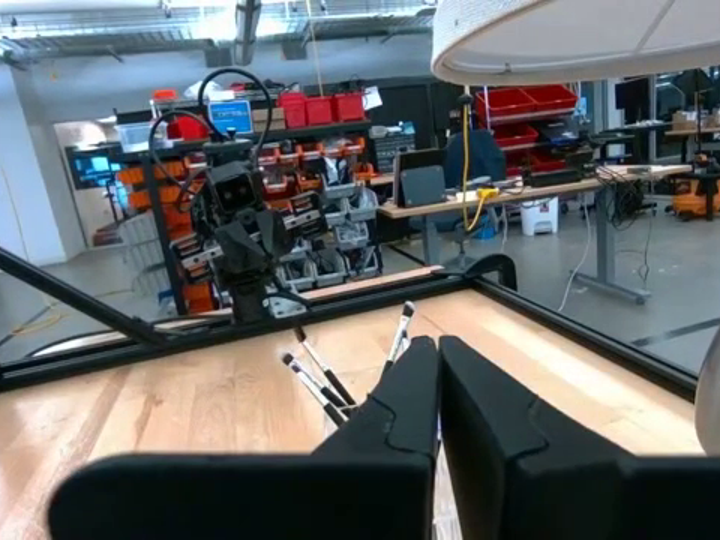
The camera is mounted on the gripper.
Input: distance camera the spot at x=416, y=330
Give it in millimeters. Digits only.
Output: 675
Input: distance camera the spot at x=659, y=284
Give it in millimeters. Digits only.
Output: 2943
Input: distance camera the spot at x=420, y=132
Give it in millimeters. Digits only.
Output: 4839
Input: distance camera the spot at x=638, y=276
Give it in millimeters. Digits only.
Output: 3093
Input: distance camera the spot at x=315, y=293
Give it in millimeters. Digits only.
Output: 906
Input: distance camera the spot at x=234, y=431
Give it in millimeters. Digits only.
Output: 492
